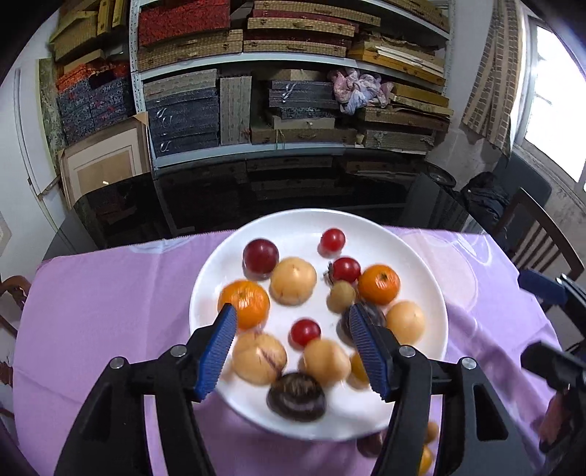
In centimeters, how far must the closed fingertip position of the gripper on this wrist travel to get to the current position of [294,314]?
9.6

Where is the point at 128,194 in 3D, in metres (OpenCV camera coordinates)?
(-0.369, -0.121, 0.391)

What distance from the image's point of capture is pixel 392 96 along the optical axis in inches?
38.62

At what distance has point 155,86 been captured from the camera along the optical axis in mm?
758

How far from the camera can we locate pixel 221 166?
467 mm

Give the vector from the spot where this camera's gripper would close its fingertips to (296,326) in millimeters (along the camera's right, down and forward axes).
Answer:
(2, 33, 59)

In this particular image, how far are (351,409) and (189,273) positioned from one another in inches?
9.26

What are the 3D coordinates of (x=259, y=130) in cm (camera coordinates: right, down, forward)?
(-18.8, -64.2, 109.5)

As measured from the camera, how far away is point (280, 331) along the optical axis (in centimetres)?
20.7

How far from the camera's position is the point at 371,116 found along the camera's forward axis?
3.379ft

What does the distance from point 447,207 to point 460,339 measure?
1.046 ft

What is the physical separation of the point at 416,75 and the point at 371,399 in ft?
5.08

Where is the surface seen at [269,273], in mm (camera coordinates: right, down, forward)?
(-26, 26, 238)

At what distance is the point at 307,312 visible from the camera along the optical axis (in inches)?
8.82

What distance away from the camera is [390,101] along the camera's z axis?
39.54 inches

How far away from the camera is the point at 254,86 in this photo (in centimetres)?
102.1

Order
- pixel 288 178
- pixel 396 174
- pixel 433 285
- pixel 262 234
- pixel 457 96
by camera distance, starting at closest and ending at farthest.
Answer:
pixel 433 285
pixel 262 234
pixel 288 178
pixel 396 174
pixel 457 96

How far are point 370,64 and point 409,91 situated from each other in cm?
29.0

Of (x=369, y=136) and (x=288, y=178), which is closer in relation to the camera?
(x=288, y=178)

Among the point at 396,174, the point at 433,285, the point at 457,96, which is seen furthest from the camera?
the point at 457,96

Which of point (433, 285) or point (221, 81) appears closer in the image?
point (433, 285)

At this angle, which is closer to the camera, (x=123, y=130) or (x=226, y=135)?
(x=123, y=130)

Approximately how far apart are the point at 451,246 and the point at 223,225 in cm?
37.6

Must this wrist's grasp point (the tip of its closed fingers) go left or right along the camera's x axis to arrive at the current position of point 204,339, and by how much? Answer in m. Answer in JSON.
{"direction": "left", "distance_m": 0.036}

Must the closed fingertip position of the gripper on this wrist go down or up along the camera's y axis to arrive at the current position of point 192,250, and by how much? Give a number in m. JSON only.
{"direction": "up", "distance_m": 0.032}

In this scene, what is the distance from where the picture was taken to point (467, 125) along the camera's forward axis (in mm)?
979

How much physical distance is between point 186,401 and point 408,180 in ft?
1.84
